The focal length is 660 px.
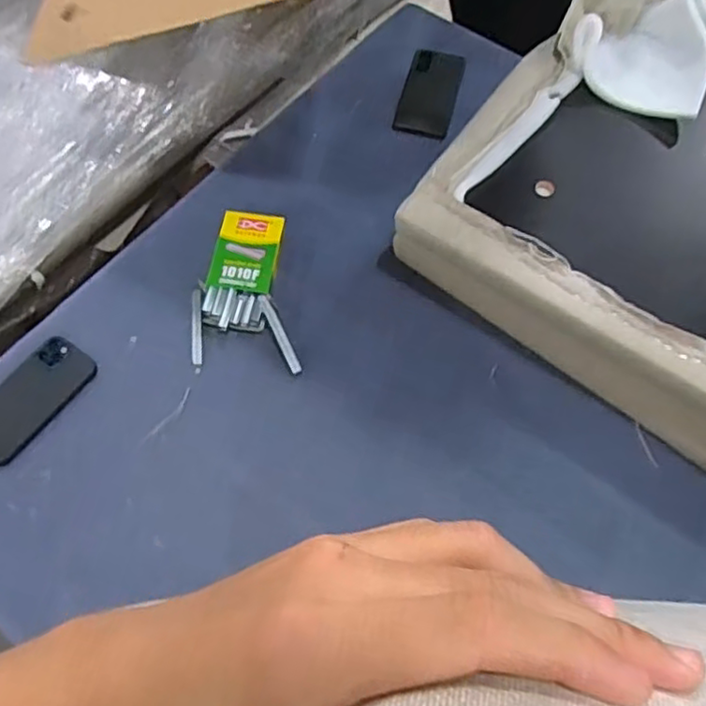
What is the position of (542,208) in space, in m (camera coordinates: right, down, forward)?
(0.205, -0.157, 0.718)

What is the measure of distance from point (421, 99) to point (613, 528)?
62.7 cm

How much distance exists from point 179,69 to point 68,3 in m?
0.24

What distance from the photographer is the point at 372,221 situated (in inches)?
33.88

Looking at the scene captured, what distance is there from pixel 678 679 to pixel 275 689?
102 millimetres

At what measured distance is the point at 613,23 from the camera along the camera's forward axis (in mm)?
777

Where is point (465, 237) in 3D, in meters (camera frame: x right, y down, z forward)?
(0.118, -0.121, 0.691)

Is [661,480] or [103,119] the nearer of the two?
[661,480]

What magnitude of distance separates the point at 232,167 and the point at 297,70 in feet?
1.00

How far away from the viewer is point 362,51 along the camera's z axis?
38.51 inches

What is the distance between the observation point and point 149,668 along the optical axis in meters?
0.18

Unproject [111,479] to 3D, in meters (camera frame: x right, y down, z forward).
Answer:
(-0.258, 0.136, 0.709)

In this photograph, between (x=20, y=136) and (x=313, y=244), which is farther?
(x=20, y=136)

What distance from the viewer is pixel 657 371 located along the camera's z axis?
25.35 inches

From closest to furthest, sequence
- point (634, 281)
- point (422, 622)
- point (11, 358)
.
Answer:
point (422, 622) < point (634, 281) < point (11, 358)

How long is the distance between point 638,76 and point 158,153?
62.6 cm

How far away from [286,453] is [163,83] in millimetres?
598

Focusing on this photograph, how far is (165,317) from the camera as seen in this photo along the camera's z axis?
779 mm

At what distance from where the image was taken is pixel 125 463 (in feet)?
2.35

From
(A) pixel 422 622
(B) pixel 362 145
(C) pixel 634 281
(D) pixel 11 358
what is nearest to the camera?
(A) pixel 422 622

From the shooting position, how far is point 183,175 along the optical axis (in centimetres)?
99.8

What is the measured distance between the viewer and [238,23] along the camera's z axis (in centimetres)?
97.5

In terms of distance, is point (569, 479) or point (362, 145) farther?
point (362, 145)
